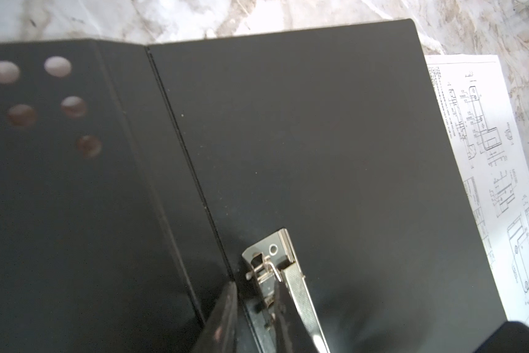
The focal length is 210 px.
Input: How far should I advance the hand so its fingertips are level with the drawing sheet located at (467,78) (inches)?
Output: The drawing sheet located at (467,78) is 7.8 inches ahead.
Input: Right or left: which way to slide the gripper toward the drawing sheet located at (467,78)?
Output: Pretty sure it's right.
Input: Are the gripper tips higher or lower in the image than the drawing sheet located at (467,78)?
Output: The gripper tips are lower in the image.
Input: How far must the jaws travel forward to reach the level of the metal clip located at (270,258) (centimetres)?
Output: 1.7 centimetres more.
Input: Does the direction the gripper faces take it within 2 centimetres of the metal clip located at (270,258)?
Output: yes
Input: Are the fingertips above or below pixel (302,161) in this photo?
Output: In the photo, the fingertips are below pixel (302,161).
